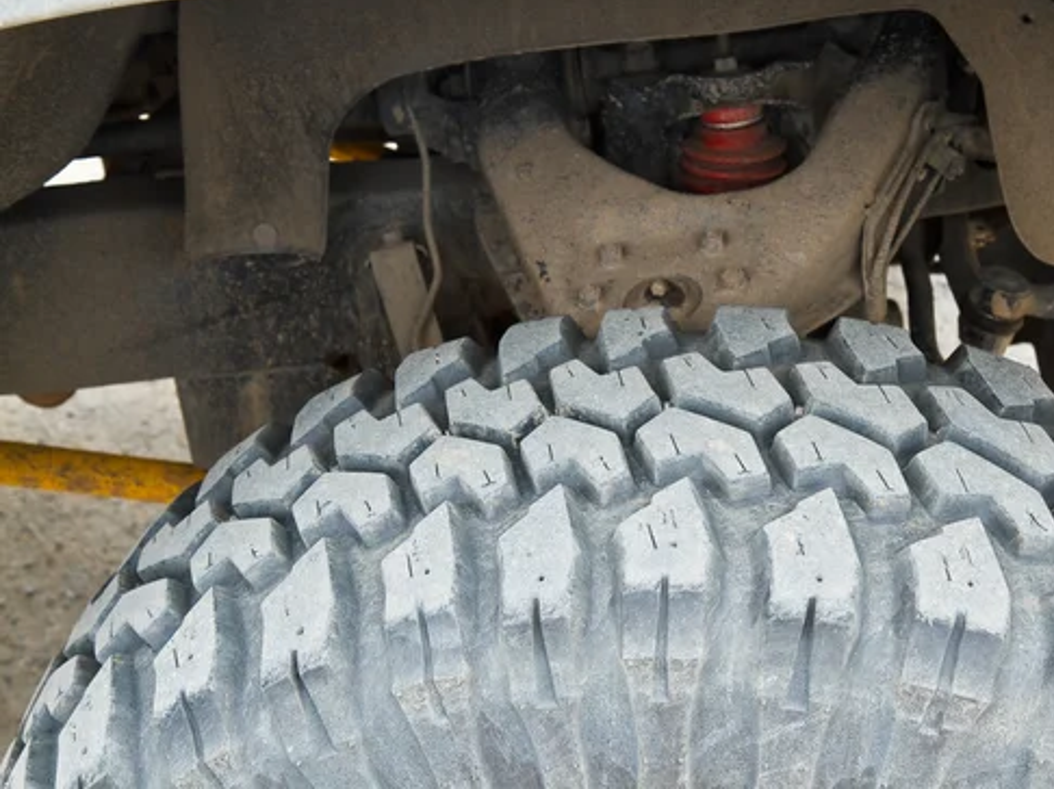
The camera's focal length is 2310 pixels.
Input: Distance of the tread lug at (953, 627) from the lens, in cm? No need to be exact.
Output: 80 cm or so.
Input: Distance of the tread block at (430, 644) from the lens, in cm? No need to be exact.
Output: 81 cm or so.
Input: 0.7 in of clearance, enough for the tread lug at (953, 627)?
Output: no
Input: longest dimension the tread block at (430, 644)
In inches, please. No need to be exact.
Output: It's about 4 in long.
